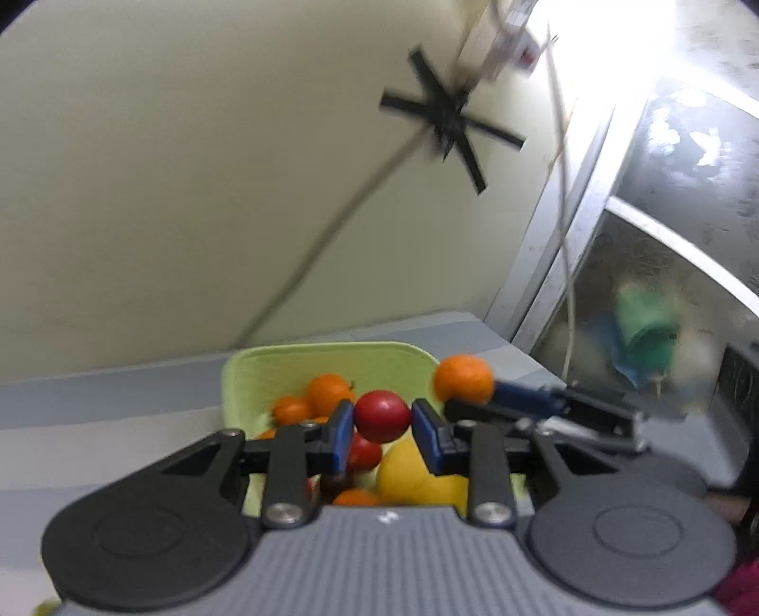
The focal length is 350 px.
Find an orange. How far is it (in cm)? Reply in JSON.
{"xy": [465, 377], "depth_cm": 18.4}
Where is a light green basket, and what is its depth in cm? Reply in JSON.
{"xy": [262, 375], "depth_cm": 25.5}
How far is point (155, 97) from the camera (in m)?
0.165
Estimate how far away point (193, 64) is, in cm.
16.6
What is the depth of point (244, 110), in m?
0.211
